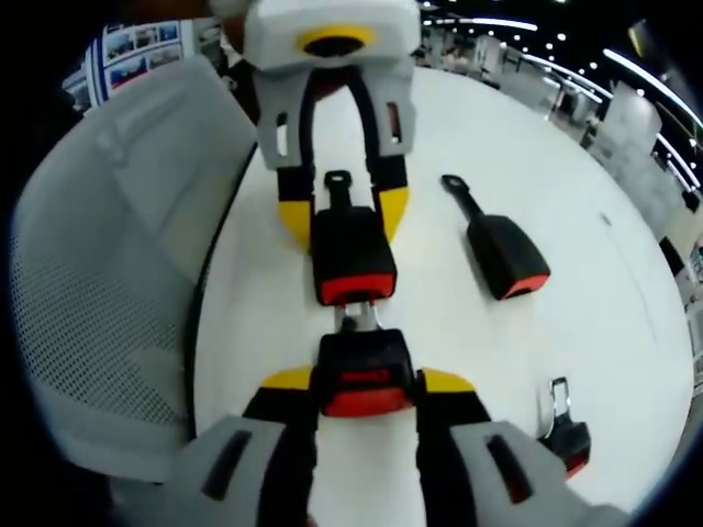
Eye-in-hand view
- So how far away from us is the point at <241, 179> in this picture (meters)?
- 0.251 m
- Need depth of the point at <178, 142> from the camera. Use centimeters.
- 14.6 cm
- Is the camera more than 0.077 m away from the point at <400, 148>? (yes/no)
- yes
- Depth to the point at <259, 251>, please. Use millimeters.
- 175 mm
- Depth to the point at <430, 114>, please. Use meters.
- 0.378 m
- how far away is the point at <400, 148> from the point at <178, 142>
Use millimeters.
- 205 mm
